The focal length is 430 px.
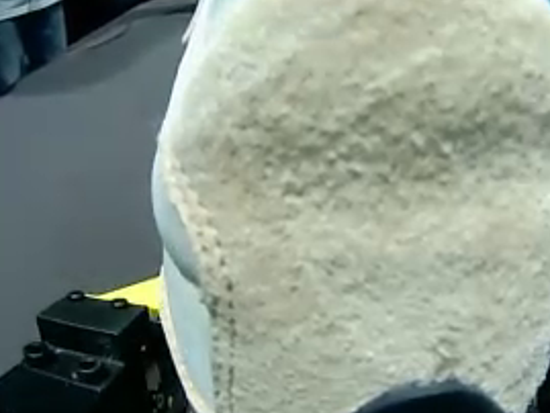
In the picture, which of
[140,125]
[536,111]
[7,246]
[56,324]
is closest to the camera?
[536,111]

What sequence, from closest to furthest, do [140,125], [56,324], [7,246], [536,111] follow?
[536,111] < [56,324] < [7,246] < [140,125]

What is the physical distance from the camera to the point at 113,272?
0.179 meters

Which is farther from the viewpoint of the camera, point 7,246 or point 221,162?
point 7,246

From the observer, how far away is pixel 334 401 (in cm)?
5.5

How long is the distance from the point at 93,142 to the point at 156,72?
0.147 m

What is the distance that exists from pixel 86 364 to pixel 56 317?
1.3 cm

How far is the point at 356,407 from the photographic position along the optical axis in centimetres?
5.4

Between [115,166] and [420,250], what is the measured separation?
0.237 m

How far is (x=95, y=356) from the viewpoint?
2.98 inches

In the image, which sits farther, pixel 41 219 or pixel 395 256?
pixel 41 219

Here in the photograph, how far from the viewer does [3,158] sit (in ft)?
0.904

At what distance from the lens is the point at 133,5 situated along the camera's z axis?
2300 millimetres

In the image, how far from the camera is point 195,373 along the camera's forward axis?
0.249 ft

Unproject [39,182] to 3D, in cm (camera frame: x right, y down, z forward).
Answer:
(-14.8, -0.7, 24.4)

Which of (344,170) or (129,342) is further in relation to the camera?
(129,342)

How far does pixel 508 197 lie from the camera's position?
0.158 ft

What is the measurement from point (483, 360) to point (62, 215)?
217mm

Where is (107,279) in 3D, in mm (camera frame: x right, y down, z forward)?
(-72, 33, 176)

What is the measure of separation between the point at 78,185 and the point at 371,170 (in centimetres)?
23.0

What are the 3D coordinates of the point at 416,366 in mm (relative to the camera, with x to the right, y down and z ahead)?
(17, 22, 52)

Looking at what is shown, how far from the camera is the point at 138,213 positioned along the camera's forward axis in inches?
8.43

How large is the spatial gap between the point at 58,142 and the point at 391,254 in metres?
0.302
